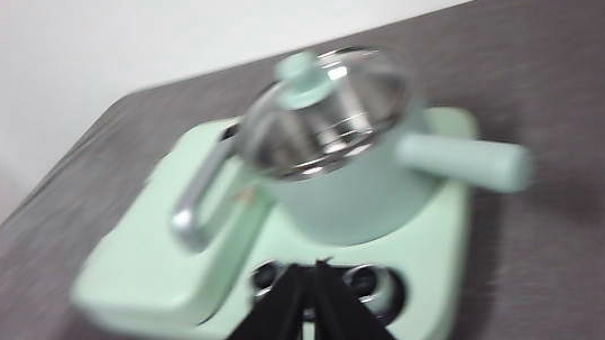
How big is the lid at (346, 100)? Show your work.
True span: about 15.0 cm
Opposite edges: (236, 137), (408, 80)
Apparent span = sqrt((408 - 236)^2 + (137 - 80)^2) = 181 px
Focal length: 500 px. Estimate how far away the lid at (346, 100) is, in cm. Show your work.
Distance = focal length * true span / apparent span = 500 * 15.0 / 181 = 41.4 cm
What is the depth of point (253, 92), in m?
0.830
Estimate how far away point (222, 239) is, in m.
0.440
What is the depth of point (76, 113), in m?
1.222
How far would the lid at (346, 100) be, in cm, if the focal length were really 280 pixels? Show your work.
Distance = focal length * true span / apparent span = 280 * 15.0 / 181 = 23.2 cm
